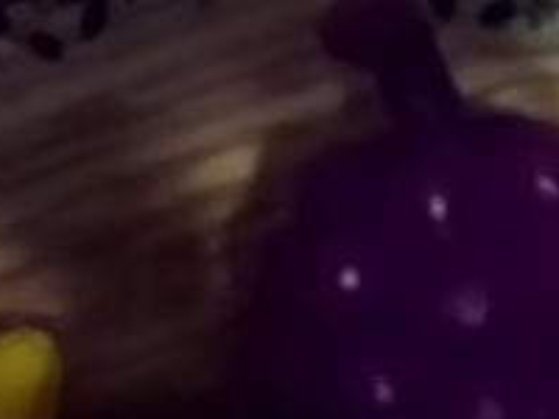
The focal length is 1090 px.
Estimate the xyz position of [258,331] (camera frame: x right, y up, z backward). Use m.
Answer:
(-0.003, -0.020, -0.176)

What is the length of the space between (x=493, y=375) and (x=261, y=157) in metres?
0.071

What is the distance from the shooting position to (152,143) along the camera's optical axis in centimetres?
20.6

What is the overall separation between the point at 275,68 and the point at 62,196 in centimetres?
4.8

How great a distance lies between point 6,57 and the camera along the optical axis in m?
0.204

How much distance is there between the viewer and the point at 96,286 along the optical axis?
210mm

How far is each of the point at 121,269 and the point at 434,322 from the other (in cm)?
7.5

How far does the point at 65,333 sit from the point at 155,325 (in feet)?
0.060

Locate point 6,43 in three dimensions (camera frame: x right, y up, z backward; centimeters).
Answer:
(-5.3, 3.2, -20.4)

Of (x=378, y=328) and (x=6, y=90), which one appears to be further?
(x=6, y=90)

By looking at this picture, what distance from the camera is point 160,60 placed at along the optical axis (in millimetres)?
204

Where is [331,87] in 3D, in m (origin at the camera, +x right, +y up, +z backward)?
(0.010, 0.023, -0.203)

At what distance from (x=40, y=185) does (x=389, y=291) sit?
8.2 centimetres

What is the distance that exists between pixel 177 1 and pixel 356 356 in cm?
8.0

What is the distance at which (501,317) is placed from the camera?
0.155 meters

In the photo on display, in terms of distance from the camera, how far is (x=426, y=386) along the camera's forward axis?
0.156m

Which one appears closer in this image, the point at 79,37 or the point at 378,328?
the point at 378,328

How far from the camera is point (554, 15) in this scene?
19.6 centimetres

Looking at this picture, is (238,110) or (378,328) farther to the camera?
(238,110)

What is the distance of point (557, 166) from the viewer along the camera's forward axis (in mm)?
160

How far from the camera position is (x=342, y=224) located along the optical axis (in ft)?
0.537
